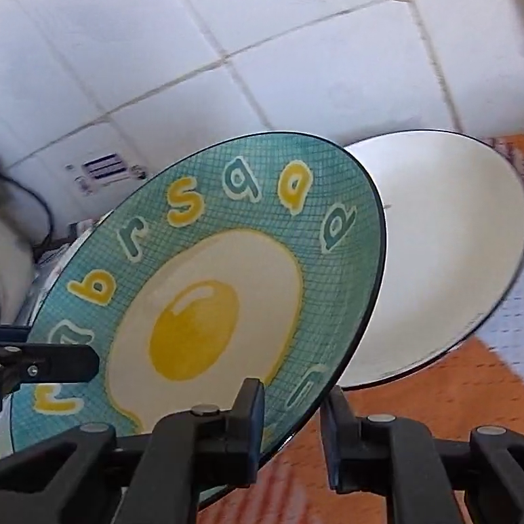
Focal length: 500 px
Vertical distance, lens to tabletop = 0.236 metres
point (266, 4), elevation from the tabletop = 0.153 metres
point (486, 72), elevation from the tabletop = 0.055 metres
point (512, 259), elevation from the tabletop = 0.033 metres
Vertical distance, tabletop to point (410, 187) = 0.024 metres
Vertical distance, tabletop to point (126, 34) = 0.184 metres
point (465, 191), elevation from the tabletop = 0.029 metres
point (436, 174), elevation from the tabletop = 0.028 metres
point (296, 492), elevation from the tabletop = 0.000 metres
